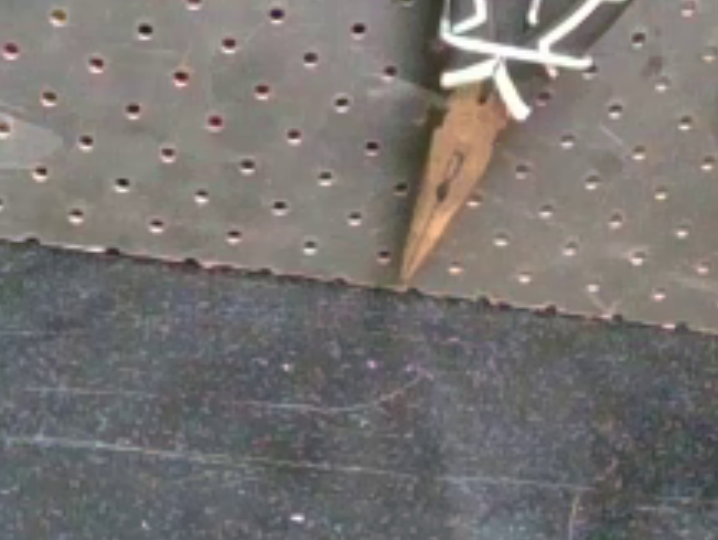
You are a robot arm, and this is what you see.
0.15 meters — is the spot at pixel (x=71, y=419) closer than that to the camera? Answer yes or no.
No
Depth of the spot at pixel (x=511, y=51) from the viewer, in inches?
Depth: 12.4 inches.
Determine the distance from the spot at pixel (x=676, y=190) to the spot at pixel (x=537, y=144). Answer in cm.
~5.4 centimeters
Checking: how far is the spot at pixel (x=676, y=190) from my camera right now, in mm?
The spot at pixel (x=676, y=190) sits about 373 millimeters away.
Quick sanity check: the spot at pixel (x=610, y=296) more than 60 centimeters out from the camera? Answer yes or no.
No
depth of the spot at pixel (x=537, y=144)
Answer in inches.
14.1 inches from the camera.
